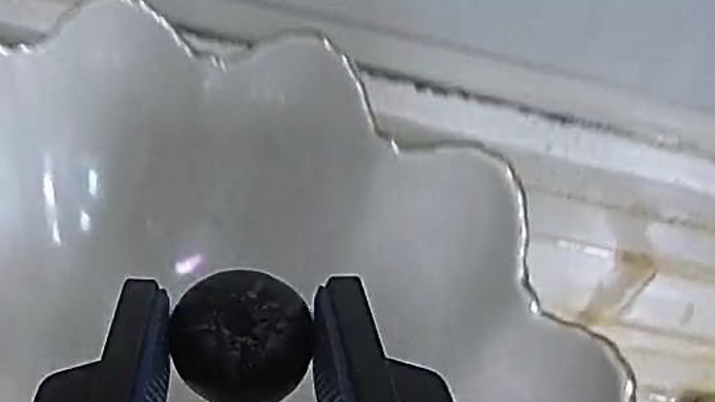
Question: For a two-finger grasp, how wide is the dark round fruit? Round it.
Answer: 0.02 meters or so.

Question: Can you tell how far the dark round fruit is from the camera? Round it.
Answer: Somewhere near 0.11 meters.

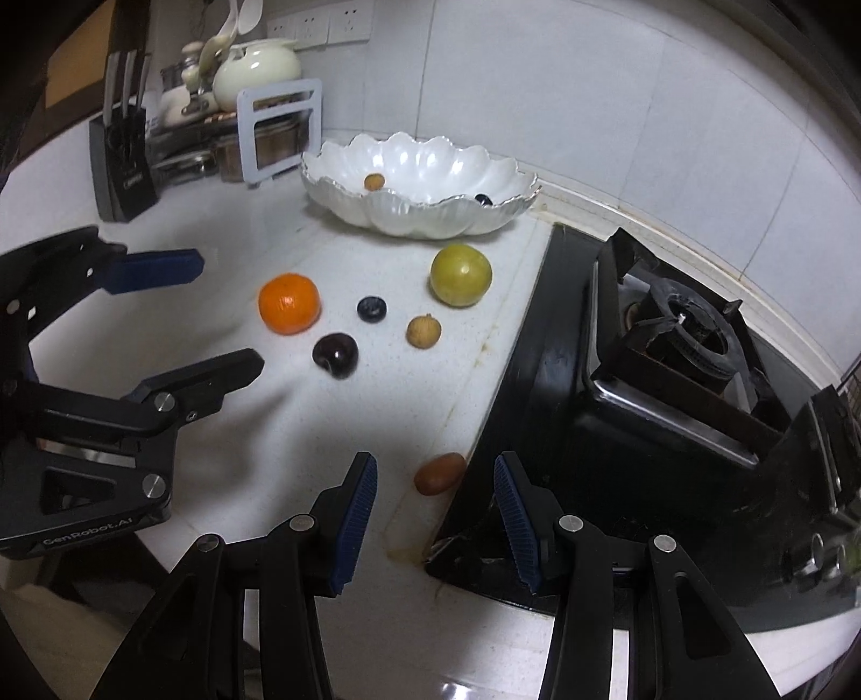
Question: For a two-finger grasp, how wide is the green fruit? Round it.
Answer: 0.05 meters or so.

Question: Can you tell how far the black gas stove is from the camera? Round it.
Answer: Somewhere near 0.21 meters.

